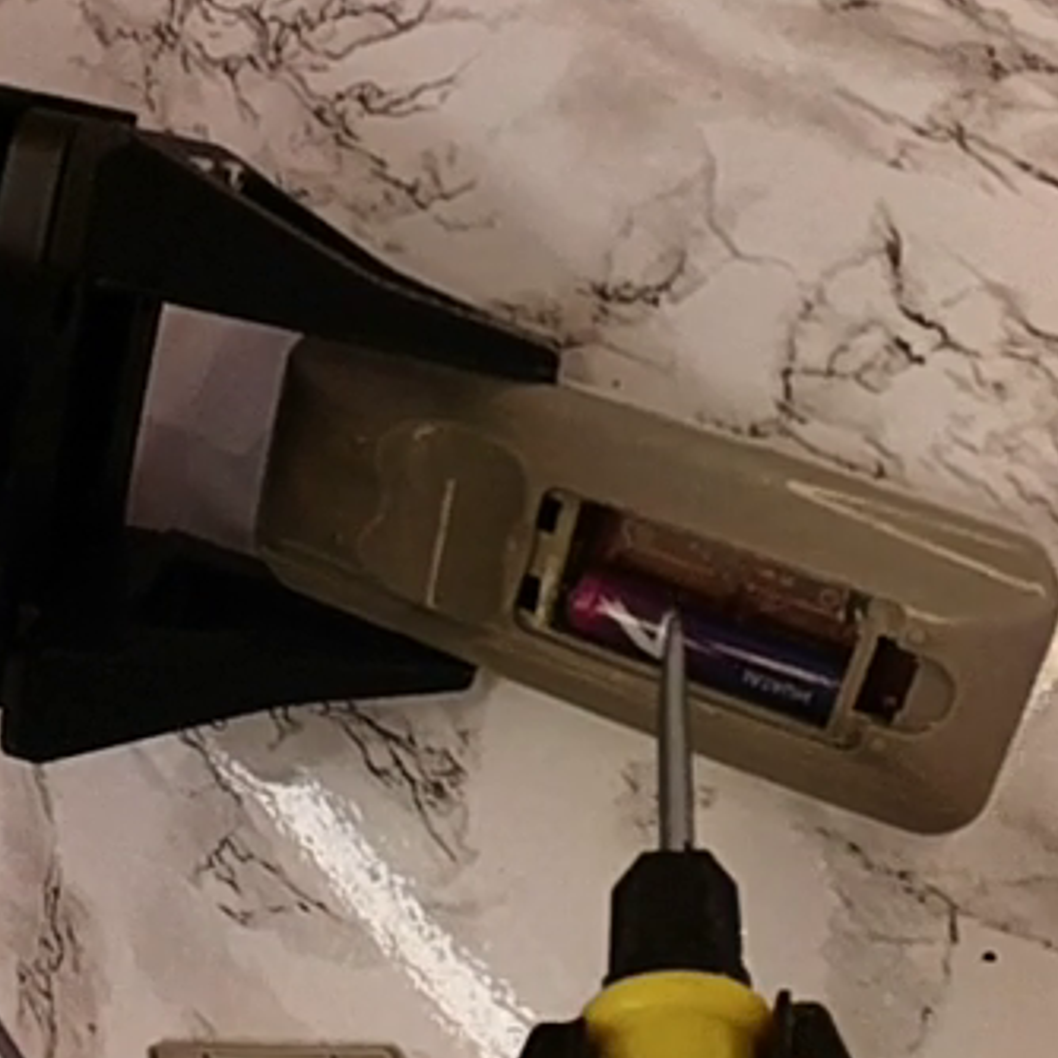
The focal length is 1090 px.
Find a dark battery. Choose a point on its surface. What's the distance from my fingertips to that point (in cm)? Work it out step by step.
Where the fingertips would meet: pixel (671, 1055), depth ≈ 9.4 cm
Dark battery: pixel (774, 673), depth ≈ 15.7 cm
Ahead = object depth − fingertip depth = 15.7 − 9.4 = 6.3 cm
Right of the fingertips ≈ 1.6 cm
Down from the fingertips ≈ -2.7 cm
Total distance = √(ahead² + right² + down²) = √(6.3² + 1.6² + (-2.7)²) = 7.0 cm
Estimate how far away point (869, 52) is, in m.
0.21
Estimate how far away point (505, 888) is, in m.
0.18
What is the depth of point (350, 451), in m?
0.17
